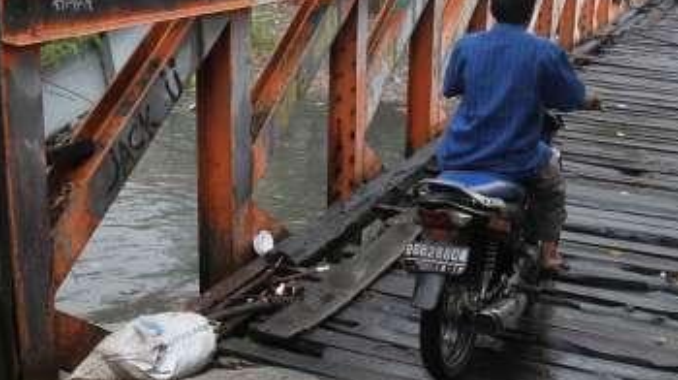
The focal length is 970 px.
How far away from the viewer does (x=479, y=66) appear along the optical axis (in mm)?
4343

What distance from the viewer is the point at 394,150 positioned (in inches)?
561

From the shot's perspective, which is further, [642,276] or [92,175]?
[642,276]

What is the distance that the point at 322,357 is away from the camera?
14.9ft

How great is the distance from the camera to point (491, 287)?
452 centimetres

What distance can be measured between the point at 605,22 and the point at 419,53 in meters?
8.77

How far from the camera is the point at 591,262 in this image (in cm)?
586

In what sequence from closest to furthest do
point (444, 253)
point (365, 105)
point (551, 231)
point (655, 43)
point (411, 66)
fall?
1. point (444, 253)
2. point (551, 231)
3. point (365, 105)
4. point (411, 66)
5. point (655, 43)

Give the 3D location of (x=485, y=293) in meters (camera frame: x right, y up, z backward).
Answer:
(0.67, -0.47, -4.46)

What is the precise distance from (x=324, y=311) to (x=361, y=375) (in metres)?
0.55

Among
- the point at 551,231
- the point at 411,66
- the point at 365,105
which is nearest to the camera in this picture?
the point at 551,231

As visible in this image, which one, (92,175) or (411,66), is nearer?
(92,175)

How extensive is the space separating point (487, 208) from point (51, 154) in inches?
73.1

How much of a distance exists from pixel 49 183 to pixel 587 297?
292cm

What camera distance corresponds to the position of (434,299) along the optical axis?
3.95 meters

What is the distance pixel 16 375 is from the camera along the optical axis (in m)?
3.95

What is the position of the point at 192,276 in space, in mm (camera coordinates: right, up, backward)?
(-1396, -820, -9484)

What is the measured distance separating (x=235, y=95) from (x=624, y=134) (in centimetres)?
513

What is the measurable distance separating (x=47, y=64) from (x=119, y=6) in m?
1.47

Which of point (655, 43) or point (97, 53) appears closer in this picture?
point (97, 53)

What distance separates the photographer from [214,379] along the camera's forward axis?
161 inches

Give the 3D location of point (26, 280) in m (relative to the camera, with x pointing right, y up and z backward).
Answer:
(-1.21, -0.35, -3.89)

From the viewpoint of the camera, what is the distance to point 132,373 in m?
3.98
